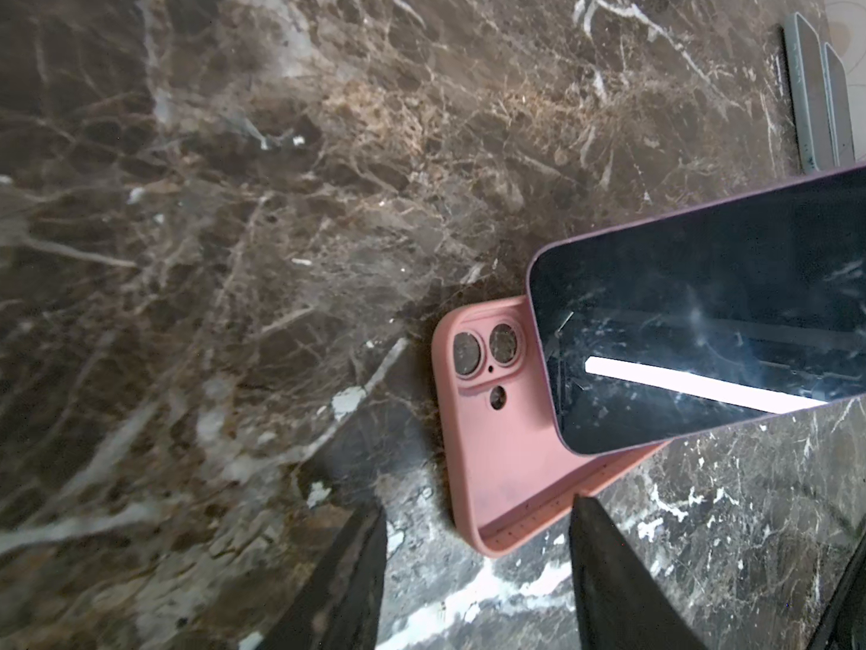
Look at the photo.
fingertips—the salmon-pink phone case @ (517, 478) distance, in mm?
49 mm
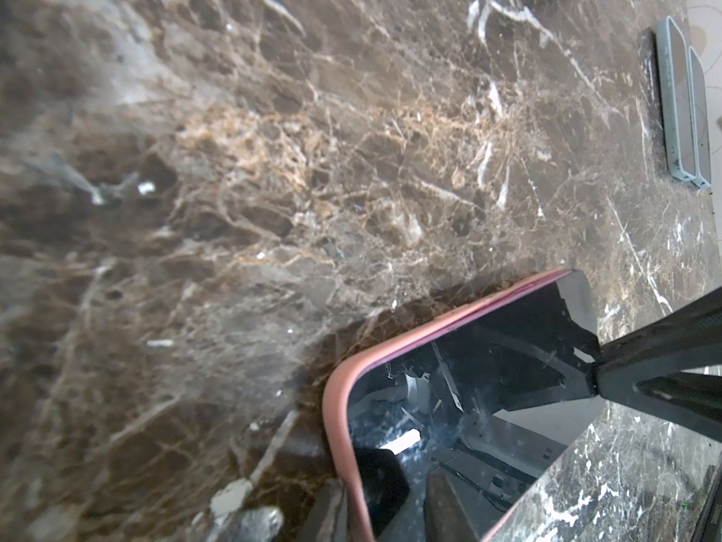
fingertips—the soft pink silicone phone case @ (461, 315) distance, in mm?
61 mm
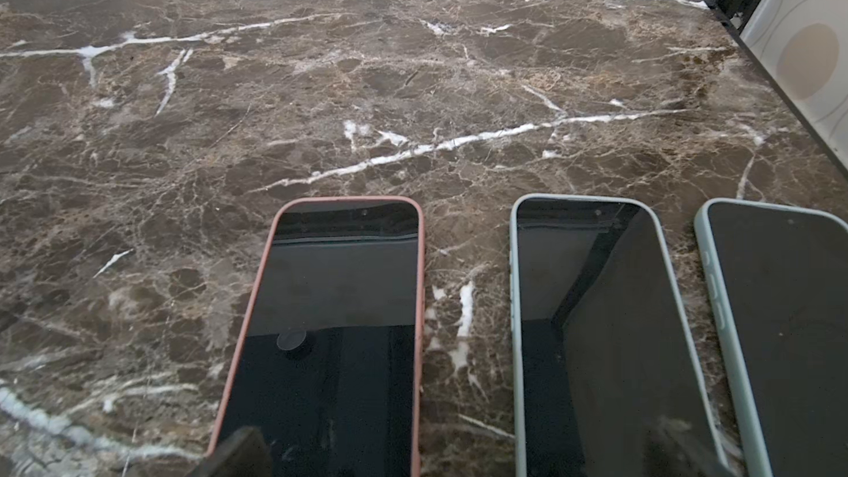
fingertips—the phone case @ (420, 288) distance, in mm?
87 mm
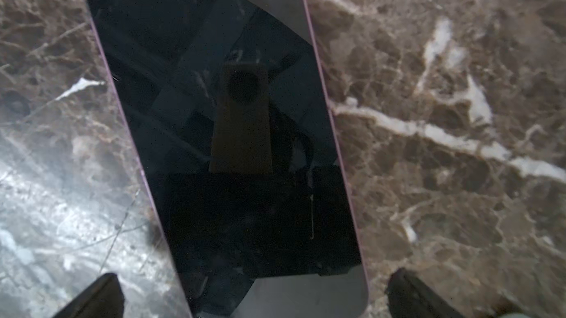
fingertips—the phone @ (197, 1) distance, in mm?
93 mm
